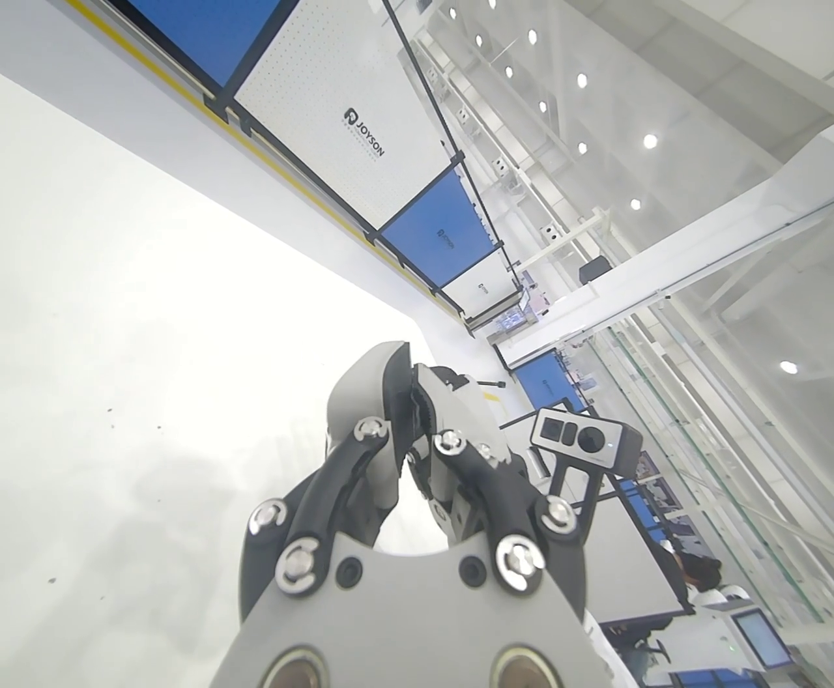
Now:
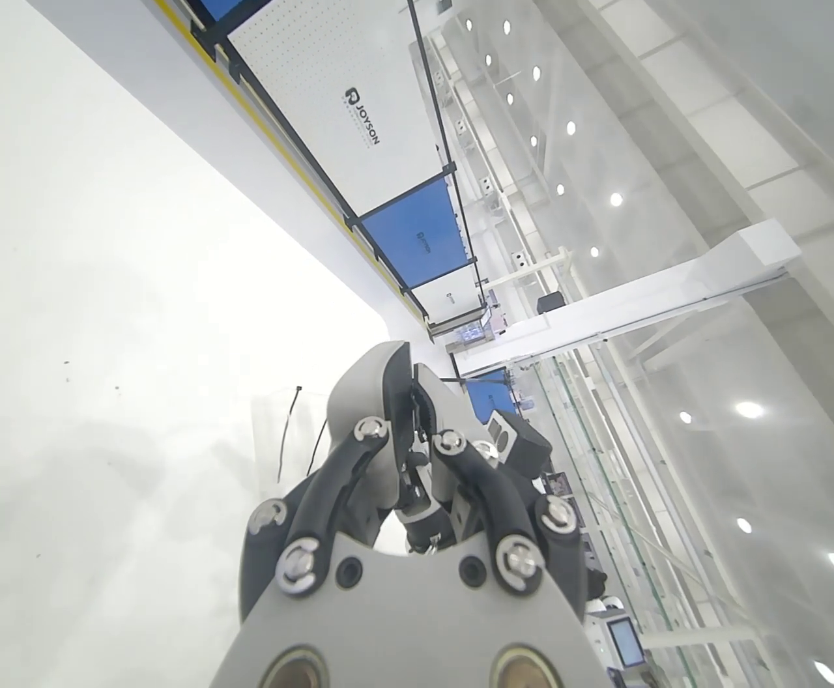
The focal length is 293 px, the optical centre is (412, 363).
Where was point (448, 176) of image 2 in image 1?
[458, 166]
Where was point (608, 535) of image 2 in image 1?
[713, 515]
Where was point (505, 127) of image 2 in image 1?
[509, 102]
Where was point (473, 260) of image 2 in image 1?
[500, 245]
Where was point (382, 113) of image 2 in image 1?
[382, 123]
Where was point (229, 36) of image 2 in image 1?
[235, 97]
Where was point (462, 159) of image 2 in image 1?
[470, 146]
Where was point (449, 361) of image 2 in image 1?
[494, 353]
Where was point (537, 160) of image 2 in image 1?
[551, 125]
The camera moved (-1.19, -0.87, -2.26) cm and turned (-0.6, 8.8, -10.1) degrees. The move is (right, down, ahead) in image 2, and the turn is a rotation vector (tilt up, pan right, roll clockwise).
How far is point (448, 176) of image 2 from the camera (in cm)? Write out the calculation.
Same point in image 1: (458, 166)
Lens distortion: small
Without the rotation = (458, 166) rotated by (0.6, -8.8, 10.1) degrees = (446, 173)
Disparity in y = 173 - 176 = -3 px, too small to triangulate
Depth ~ 217.8 cm
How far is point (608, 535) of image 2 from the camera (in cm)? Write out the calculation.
Same point in image 1: (713, 515)
Lens distortion: small
Without the rotation = (713, 515) rotated by (0.6, -8.8, 10.1) degrees = (606, 533)
Disparity in x = 606 - 608 = -2 px, too small to triangulate
Depth ~ 477.9 cm
